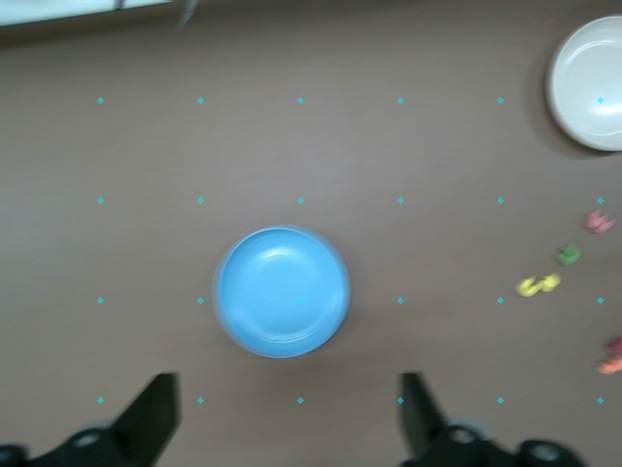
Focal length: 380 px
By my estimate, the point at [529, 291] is 57.9 centimetres from the camera.
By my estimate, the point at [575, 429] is 58.7 centimetres from the camera.
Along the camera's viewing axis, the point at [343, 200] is 58.6 centimetres out.
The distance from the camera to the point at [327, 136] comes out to 58.4 centimetres.
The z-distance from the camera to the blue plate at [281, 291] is 58.5 centimetres.
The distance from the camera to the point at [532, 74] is 57.6 centimetres.
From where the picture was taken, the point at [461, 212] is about 58.3 centimetres away.
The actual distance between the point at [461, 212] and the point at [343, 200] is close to 18.3 centimetres.
